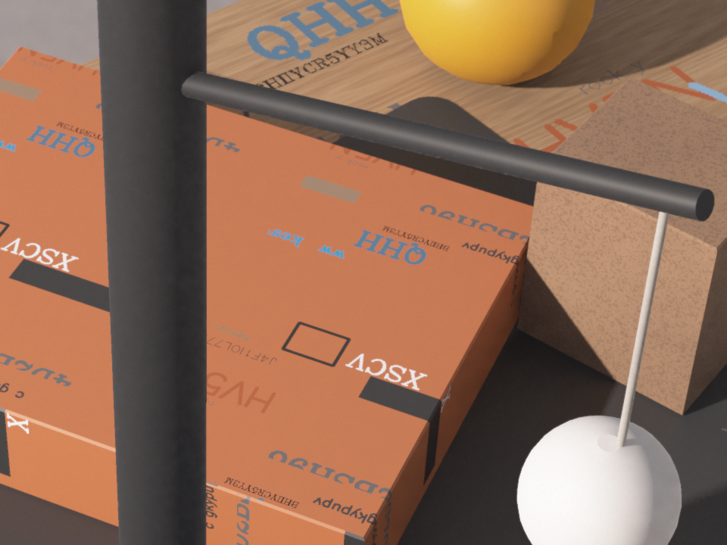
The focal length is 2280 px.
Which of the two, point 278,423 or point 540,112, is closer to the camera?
point 278,423

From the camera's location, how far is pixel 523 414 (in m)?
0.81

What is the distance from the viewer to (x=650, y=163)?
783mm

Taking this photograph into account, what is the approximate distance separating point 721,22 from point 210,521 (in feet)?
1.21

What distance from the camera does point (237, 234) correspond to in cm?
81.0

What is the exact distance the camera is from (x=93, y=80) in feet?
2.85

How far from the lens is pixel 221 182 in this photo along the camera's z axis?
82.9 cm

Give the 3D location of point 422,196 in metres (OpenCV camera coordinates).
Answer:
(0.021, -0.028, 0.829)

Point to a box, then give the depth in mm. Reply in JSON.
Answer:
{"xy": [614, 248], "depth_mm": 782}

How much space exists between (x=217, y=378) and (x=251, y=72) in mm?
215

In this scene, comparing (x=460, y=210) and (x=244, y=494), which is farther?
(x=460, y=210)

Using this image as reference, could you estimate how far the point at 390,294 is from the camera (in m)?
0.79

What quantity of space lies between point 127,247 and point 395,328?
0.25 meters

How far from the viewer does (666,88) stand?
0.94m

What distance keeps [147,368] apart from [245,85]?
10.0 cm

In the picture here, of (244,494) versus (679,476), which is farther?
(679,476)

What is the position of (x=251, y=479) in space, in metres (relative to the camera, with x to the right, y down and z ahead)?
(-0.036, 0.066, 0.727)

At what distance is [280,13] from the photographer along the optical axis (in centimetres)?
96.8
